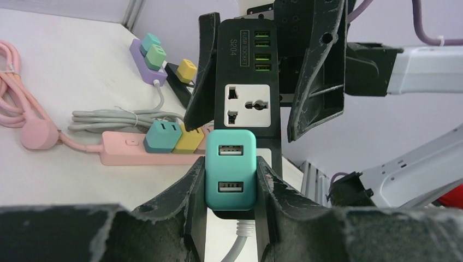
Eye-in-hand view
**Sharing only one half of the picture, left or right, which half would mostly show the purple strip?**
left

**Suppose another picture is butted against this photo's right edge. Is the purple strip nearer that shared border than the opposite edge?**
no

**Suppose a radar at the camera lens pinged once. Would the echo off the purple strip arrive before the echo off the teal plug at pixel (x=230, y=143)?**
no

**First claim: the teal plug at pixel (x=230, y=143) is closer to the camera than the purple strip. Second claim: the purple strip is closer to the camera than the teal plug at pixel (x=230, y=143). Which should be accepted, the second claim or the first claim?**
the first claim

